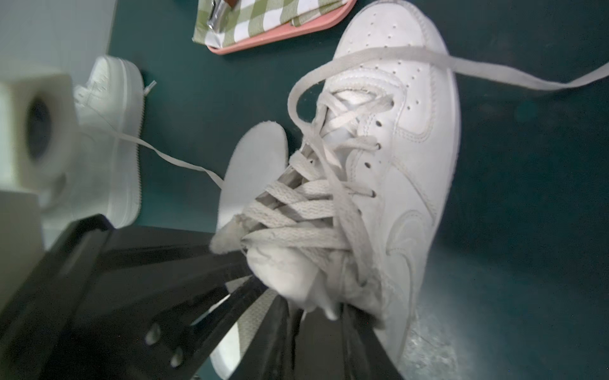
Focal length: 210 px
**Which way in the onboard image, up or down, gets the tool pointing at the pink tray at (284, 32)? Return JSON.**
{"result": "up"}

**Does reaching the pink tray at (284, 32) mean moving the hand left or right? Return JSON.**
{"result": "left"}

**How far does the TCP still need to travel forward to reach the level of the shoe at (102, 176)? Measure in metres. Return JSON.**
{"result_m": 0.261}

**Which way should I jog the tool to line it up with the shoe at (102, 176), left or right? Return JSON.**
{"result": "left"}

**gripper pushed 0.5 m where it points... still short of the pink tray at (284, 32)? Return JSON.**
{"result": false}

